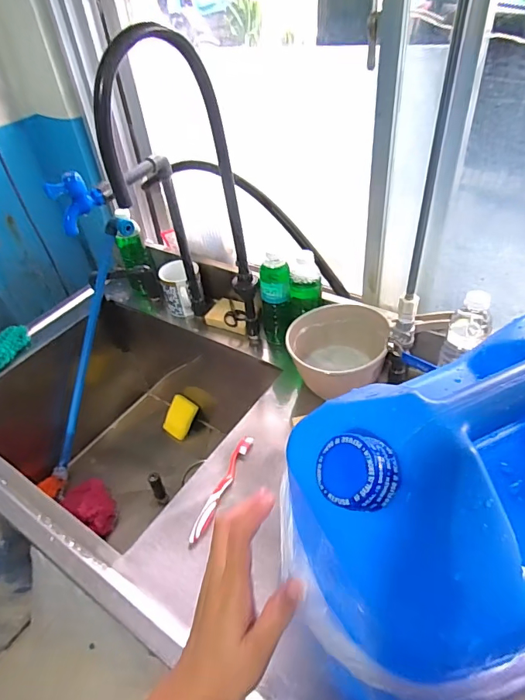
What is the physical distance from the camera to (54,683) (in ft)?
3.886

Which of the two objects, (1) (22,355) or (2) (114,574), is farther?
(1) (22,355)

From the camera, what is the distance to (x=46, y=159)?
1063mm

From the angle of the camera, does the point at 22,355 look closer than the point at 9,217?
Yes

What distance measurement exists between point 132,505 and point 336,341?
68.1cm

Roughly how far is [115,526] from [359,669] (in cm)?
90.3

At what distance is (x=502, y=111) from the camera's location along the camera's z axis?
0.592 m

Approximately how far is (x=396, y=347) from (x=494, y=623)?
1.585ft

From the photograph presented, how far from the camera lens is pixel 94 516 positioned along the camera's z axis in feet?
3.319

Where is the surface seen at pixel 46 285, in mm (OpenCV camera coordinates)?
(-607, -182, 1238)

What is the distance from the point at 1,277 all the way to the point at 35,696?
3.665 feet

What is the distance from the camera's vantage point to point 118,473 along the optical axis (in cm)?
114.0

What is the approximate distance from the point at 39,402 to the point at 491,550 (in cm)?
104.7

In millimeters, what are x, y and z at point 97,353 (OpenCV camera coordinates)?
(-433, 9, 1156)

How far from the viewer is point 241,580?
1.068ft

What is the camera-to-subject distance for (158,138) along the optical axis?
1053 millimetres

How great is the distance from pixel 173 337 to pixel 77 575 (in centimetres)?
75.8

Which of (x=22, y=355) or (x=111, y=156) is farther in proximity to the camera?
(x=22, y=355)

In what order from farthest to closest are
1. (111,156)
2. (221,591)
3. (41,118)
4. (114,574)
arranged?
1. (41,118)
2. (114,574)
3. (111,156)
4. (221,591)

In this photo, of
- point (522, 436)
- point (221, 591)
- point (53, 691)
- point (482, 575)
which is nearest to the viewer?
point (482, 575)

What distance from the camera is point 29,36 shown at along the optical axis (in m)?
0.988

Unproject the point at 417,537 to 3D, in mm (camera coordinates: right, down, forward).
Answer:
(79, 96, 224)

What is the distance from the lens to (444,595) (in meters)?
0.213
